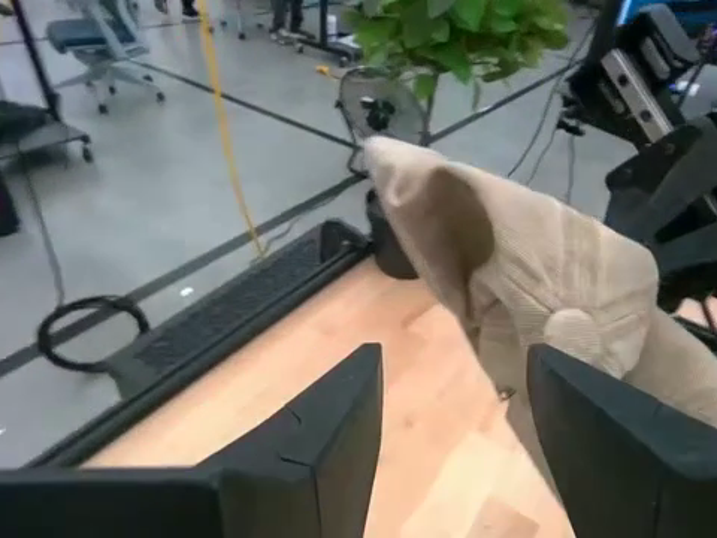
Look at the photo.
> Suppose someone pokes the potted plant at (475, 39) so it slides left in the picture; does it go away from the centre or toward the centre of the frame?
Toward the centre
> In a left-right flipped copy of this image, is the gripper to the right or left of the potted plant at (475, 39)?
Right
